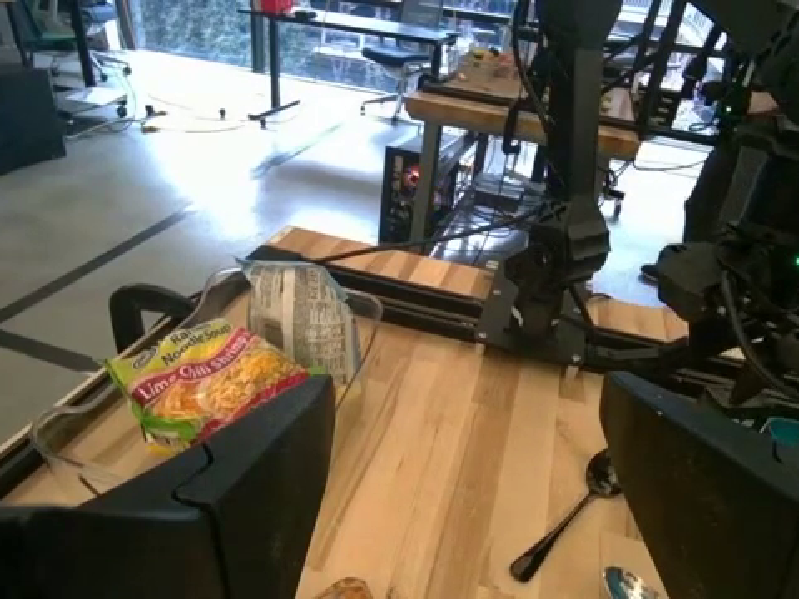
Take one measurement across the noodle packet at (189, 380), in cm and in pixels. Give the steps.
True size: about 11.5 cm
Edge pixels: (133, 412), (263, 339)
Apparent size = sqrt((263 - 133)^2 + (412 - 339)^2) = 149 px
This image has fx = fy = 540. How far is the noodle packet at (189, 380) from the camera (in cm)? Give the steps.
Distance = focal length * true size / apparent size = 540 * 11.5 / 149 = 41.7 cm
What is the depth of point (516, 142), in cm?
178.5
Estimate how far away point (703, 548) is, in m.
0.08
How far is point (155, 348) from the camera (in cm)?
42.1
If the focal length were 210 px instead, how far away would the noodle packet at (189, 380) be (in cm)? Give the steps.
Distance = focal length * true size / apparent size = 210 * 11.5 / 149 = 16.2 cm
